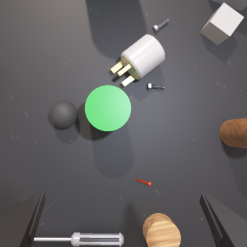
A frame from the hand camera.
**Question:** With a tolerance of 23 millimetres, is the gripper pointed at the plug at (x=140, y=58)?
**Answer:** no

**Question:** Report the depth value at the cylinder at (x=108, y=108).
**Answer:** 243 millimetres

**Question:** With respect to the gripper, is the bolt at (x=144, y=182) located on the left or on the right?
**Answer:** right

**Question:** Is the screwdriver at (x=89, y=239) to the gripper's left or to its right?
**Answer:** left

